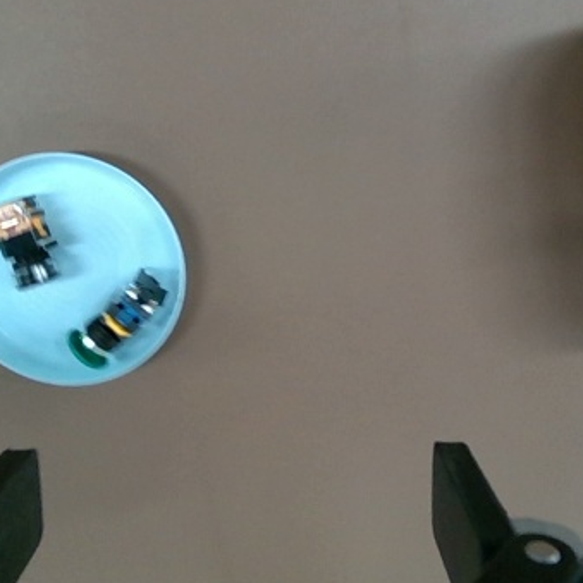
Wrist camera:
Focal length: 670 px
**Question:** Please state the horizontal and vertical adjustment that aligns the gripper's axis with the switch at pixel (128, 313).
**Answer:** 10.5cm left, 4.6cm down

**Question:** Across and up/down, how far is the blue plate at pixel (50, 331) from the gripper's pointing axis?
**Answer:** 17.7cm left, 6.9cm down

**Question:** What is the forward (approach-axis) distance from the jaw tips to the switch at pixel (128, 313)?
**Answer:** about 33.1cm

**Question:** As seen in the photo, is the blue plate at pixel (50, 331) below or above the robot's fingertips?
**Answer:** above

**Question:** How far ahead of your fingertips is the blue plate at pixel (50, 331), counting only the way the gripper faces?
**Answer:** about 36.7cm

